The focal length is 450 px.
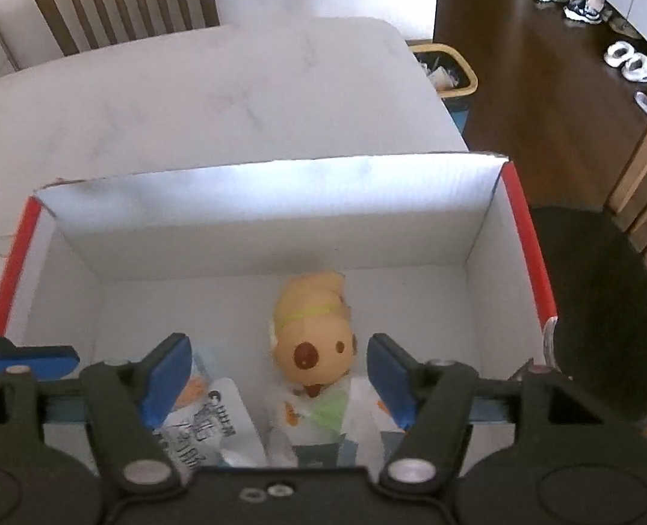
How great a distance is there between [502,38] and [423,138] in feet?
5.953

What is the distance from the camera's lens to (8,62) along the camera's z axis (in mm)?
1022

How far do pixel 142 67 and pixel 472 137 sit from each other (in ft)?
4.083

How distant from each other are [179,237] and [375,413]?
162 mm

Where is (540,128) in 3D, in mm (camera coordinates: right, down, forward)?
(810, -479, 1465)

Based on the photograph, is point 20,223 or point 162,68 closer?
point 20,223

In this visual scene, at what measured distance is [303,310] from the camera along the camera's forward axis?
24.9cm

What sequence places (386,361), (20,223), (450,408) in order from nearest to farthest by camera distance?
(450,408) → (386,361) → (20,223)

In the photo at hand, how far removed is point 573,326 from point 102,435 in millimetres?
716

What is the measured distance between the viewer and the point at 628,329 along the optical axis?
0.614 meters

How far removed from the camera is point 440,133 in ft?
1.283

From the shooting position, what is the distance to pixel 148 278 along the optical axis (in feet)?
1.036

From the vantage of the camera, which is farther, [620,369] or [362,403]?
[620,369]

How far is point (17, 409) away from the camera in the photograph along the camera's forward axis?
6.2 centimetres

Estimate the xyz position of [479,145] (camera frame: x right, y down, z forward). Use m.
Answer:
(0.540, -0.390, 1.431)

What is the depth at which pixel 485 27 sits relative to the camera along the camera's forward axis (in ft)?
5.954

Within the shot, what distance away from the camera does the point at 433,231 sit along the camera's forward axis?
0.283 m

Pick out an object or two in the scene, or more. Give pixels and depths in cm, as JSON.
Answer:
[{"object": "table", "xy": [241, 93], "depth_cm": 42.9}, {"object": "marble tabletop", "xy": [147, 116], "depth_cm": 42.0}, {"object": "small bin", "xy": [448, 74], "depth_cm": 121.9}, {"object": "yellow duck toy", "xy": [313, 336], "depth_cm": 23.3}]
